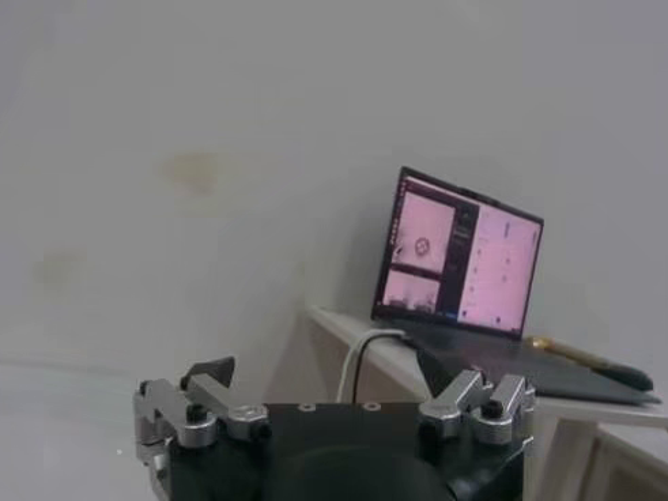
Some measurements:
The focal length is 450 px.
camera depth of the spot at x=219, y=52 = 26.8 in
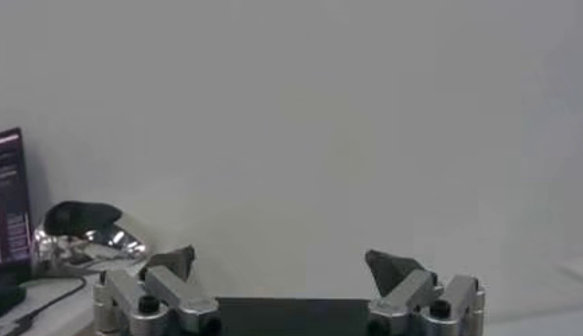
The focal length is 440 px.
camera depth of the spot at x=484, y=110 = 25.8 in
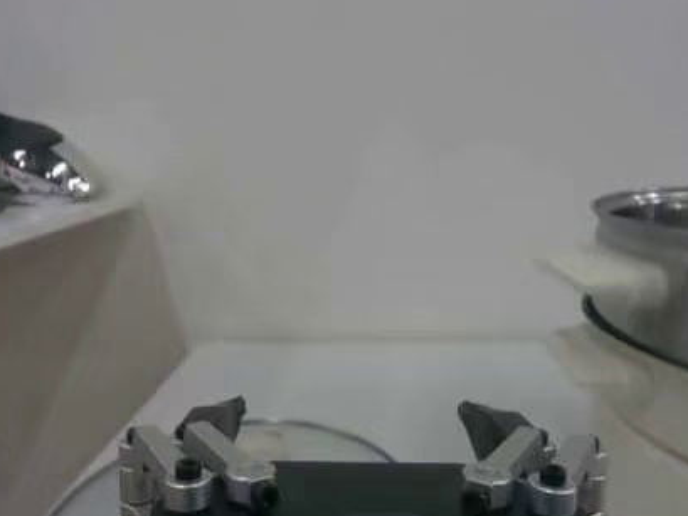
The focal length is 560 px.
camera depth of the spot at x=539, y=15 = 25.6 in
